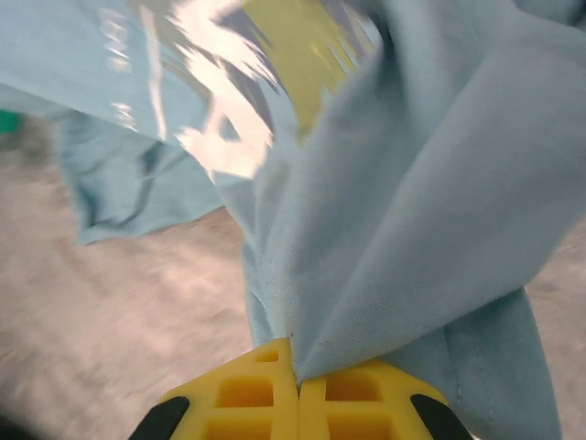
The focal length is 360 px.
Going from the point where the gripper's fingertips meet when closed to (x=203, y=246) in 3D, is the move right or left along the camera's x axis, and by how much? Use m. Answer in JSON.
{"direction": "left", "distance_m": 0.081}

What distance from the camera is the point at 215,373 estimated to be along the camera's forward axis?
0.073 meters

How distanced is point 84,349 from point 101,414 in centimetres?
7.0

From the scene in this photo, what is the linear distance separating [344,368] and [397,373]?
11 millimetres

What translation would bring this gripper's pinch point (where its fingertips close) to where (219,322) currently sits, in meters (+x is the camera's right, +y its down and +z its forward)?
(-0.065, 0.051, 0.210)

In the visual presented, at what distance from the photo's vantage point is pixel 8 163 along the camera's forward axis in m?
0.502

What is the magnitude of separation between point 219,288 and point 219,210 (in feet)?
0.219

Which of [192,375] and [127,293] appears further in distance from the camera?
[127,293]

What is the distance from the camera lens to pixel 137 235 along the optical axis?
0.355m

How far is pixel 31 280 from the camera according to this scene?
452 mm

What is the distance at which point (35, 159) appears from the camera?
46.8cm

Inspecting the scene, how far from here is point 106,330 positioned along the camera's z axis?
0.374 meters

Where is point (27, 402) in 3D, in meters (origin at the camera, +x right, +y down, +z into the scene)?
(-0.327, 0.224, 0.435)

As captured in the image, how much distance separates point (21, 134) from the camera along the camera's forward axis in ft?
1.607

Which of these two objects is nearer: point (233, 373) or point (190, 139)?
point (233, 373)

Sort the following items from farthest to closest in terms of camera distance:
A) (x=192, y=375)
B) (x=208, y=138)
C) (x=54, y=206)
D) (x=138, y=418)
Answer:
1. (x=54, y=206)
2. (x=138, y=418)
3. (x=192, y=375)
4. (x=208, y=138)

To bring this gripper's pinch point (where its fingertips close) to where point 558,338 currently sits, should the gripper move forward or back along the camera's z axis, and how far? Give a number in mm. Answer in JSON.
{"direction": "forward", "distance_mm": 100}

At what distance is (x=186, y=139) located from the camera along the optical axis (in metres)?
0.282

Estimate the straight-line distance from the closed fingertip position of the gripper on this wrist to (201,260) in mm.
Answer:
239

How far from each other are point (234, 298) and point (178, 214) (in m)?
0.098

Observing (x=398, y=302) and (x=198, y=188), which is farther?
(x=198, y=188)

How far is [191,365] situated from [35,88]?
0.878 ft

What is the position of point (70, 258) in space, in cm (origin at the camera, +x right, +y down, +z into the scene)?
(-26.2, 4.4, 41.5)

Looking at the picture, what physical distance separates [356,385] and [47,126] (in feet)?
1.754

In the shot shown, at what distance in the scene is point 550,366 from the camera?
194 millimetres

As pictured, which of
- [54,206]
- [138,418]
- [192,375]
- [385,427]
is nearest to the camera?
[385,427]

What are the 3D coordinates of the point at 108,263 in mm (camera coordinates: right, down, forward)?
(-198, 46, 380)
